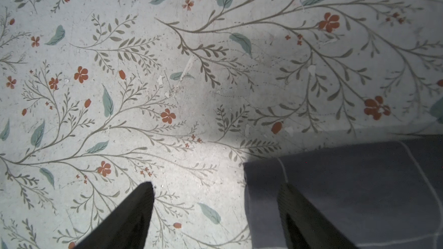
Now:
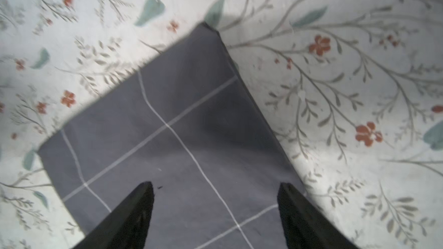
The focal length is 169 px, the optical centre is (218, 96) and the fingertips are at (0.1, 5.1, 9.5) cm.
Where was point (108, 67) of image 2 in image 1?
[122, 43]
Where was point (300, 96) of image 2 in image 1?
[310, 71]
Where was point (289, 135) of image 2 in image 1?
[299, 109]
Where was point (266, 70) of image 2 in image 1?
[278, 46]
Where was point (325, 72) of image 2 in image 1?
[334, 48]
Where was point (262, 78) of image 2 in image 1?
[273, 54]
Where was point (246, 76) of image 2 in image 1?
[258, 52]
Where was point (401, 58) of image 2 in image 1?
[407, 34]
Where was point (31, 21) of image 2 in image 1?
out of view
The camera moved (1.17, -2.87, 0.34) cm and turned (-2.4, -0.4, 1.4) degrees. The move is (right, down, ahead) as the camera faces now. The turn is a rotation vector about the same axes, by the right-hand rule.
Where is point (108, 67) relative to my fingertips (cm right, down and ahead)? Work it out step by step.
Match in image 1: (122, 43)
Lens distortion: small
Corrected for the turn = (122, 43) rotated by (2.4, 0.4, -1.4) degrees = (121, 38)
Shift in y = 38 - 67 = -29 px
Pixels from centre = 38 - 96 = -58 px
Depth = (focal length · move down - pixels from centre · move ahead) / shift = (169 · (-2.87) - (-58) · 0.34) / (-29) = (-485.03 - (-19.72)) / (-29) = -465.31 / (-29) = 16.0 cm
Right of the camera ≈ -10.4 cm
Down from the camera ≈ -2.5 cm
Offset = (right, down, depth) - fingertips = (-10.4, -2.5, 16.0) - (0.1, 5.1, 9.5) = (-10.5, -7.6, 6.5) cm
Between the fingers? no
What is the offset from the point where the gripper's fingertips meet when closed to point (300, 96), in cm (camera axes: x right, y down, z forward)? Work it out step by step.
Match in image 1: (310, 71)
Lens distortion: small
Corrected for the turn = (310, 71) rotated by (2.4, 0.4, -1.4) degrees = (311, 61)
Shift in y = 61 - 96 = -35 px
Pixels from centre = 61 - 96 = -35 px
Depth = (focal length · move down - pixels from centre · move ahead) / shift = (169 · (-2.87) - (-35) · 0.34) / (-35) = (-485.03 - (-11.9)) / (-35) = -473.13 / (-35) = 13.5 cm
Right of the camera = (x - centre x) · depth / focal length = (300 - 218) · 13.5 / 169 = 6.6 cm
Down from the camera = (y - centre y) · depth / focal length = (96 - 96) · 13.5 / 169 = 0.0 cm
Offset = (right, down, depth) - fingertips = (6.6, 0.0, 13.5) - (0.1, 5.1, 9.5) = (6.5, -5.1, 4.0) cm
Between the fingers? no
